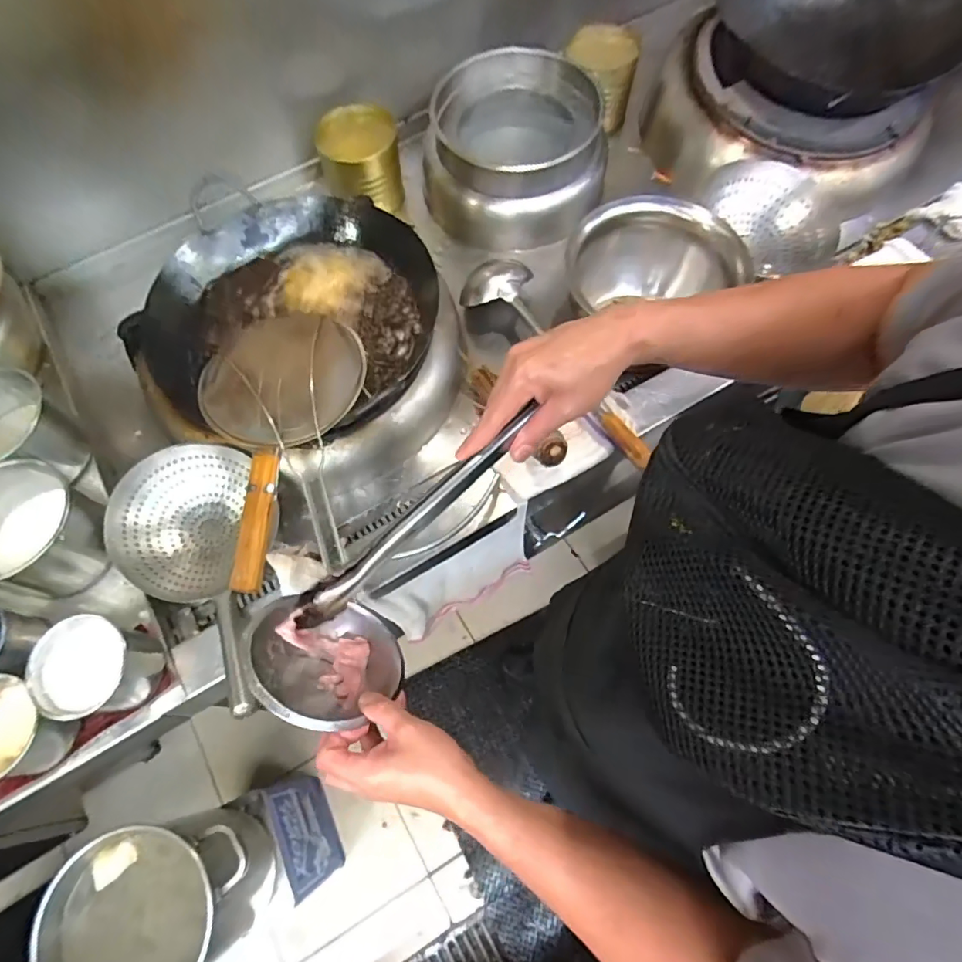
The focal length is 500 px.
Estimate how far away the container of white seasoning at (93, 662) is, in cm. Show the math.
Opposite edges: (25, 667), (164, 666)
True span ≈ 18.2 cm
Span in pixels = √((164 - 25)² + (667 - 666)²) = 139 px
Distance from the camera = focal length · true span / span in pixels = 500 · 18.2 / 139 = 65.5 cm
